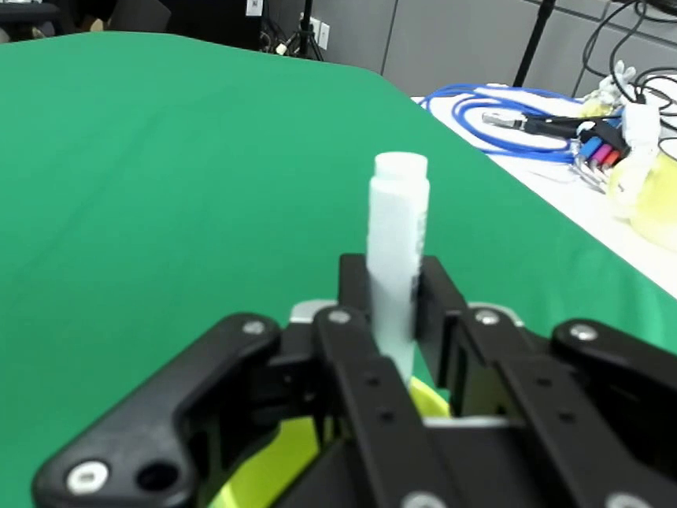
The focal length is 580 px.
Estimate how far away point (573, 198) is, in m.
0.63
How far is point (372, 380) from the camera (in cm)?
9.8
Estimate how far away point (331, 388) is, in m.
0.11
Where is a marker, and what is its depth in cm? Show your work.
Pixel: (397, 232)
Endpoints: (366, 265), (419, 270)
Size in pixels = √((419 - 366)² + (270 - 265)²) = 53 px
Real size ≈ 1.4 cm
Depth = focal length × real size / size in pixels = 580 × 1.4 / 53 = 15.3 cm
